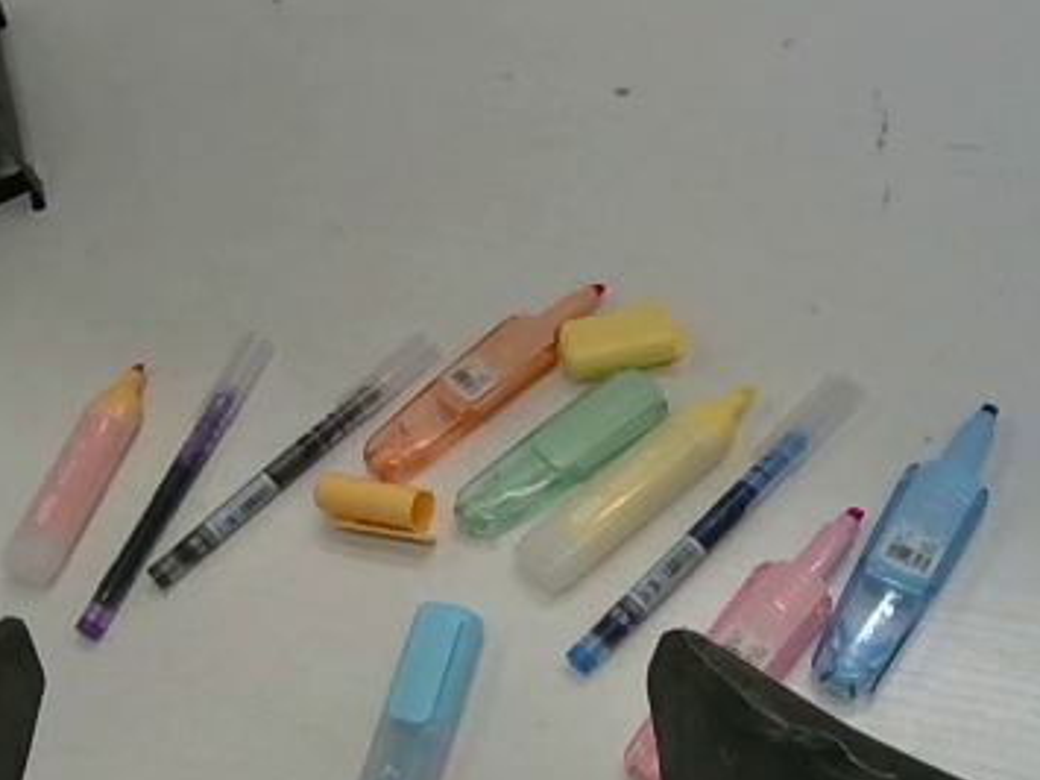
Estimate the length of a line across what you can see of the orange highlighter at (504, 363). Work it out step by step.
Actual size ~ 11.4 cm
Endpoints: (376, 473), (597, 285)
Apparent size = sqrt((597 - 376)**2 + (473 - 285)**2) = 290 px
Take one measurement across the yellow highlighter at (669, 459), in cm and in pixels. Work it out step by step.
Actual size ~ 10.5 cm
Endpoints: (529, 574), (754, 391)
Apparent size = sqrt((754 - 529)**2 + (574 - 391)**2) = 290 px
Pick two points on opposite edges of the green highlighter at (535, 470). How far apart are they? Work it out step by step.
Actual size ~ 8.5 cm
Endpoints: (460, 524), (654, 386)
Apparent size = sqrt((654 - 460)**2 + (524 - 386)**2) = 238 px
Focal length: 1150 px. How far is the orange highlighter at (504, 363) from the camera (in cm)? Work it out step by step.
Depth = focal length * actual size / apparent size = 1150 * 11.4 / 290 = 45.2 cm
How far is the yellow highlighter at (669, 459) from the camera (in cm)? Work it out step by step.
Depth = focal length * actual size / apparent size = 1150 * 10.5 / 290 = 41.6 cm
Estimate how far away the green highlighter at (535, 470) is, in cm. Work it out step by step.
Depth = focal length * actual size / apparent size = 1150 * 8.5 / 238 = 41.1 cm
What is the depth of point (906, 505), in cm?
36.2
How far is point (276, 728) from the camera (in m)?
0.391
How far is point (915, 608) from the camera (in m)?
0.348
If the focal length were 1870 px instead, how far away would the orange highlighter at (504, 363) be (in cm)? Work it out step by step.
Depth = focal length * actual size / apparent size = 1870 * 11.4 / 290 = 73.5 cm
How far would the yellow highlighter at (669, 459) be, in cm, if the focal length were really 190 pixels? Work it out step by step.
Depth = focal length * actual size / apparent size = 190 * 10.5 / 290 = 6.9 cm
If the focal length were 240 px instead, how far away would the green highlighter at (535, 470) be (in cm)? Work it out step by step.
Depth = focal length * actual size / apparent size = 240 * 8.5 / 238 = 8.6 cm
